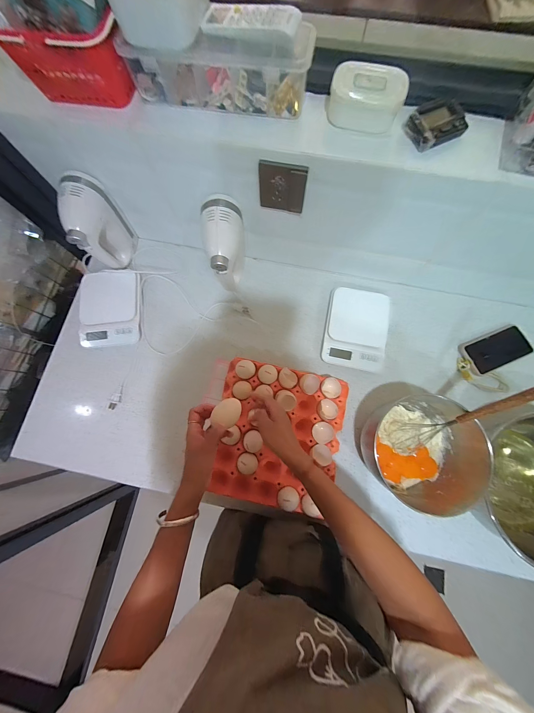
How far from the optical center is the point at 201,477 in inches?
14.05

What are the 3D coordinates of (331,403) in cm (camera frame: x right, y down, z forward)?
(14.7, 10.6, 55.5)

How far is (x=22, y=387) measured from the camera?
0.713 m

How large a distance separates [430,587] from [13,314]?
38.09 inches

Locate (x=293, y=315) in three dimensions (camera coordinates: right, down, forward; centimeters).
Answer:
(7.0, -10.8, 64.5)

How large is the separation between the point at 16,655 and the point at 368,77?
2701mm

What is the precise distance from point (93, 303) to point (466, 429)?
892mm

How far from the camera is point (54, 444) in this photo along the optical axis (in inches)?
23.58

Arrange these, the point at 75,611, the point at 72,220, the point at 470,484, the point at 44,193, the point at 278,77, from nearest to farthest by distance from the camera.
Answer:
the point at 278,77, the point at 470,484, the point at 72,220, the point at 44,193, the point at 75,611

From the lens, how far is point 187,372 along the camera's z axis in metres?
0.615

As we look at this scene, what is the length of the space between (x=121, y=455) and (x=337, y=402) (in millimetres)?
528

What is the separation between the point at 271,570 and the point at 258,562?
0.86 inches

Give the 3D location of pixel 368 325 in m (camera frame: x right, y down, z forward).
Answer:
(0.249, -0.076, 0.601)

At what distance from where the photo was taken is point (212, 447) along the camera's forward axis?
1.217 feet

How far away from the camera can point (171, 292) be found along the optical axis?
66.2 centimetres

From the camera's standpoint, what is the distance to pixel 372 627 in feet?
1.109

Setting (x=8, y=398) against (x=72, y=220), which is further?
(x=8, y=398)

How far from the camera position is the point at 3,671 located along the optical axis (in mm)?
1304

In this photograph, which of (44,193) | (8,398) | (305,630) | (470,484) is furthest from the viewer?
(8,398)

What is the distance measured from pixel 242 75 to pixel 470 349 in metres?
0.724

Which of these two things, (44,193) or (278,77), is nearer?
(278,77)

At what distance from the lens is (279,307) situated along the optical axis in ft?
2.135

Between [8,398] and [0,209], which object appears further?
[8,398]
